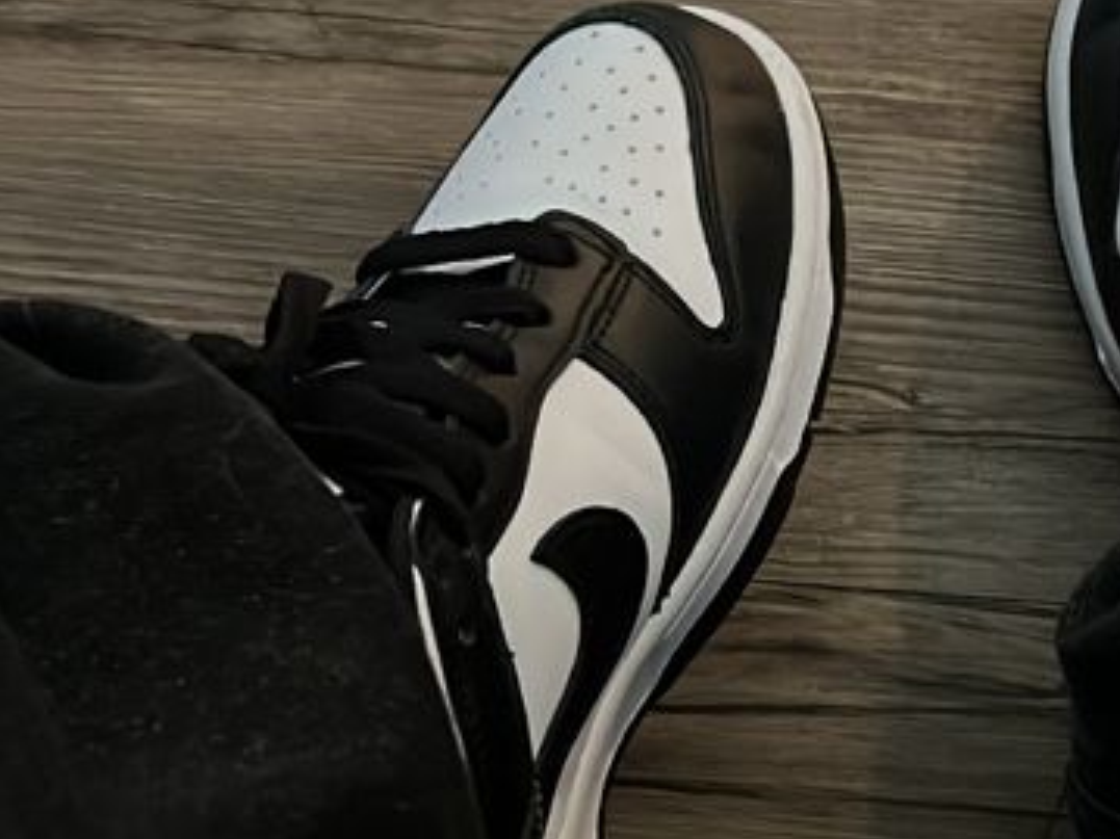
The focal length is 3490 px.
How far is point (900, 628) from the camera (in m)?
0.790
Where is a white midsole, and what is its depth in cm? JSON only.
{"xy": [656, 653], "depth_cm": 77.4}
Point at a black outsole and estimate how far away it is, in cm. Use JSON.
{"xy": [625, 743], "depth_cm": 78.4}
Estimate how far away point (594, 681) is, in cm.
75.9
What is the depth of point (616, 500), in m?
0.763
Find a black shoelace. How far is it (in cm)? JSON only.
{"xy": [400, 363], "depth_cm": 74.6}
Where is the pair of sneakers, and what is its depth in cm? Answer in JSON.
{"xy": [712, 332], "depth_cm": 79.2}
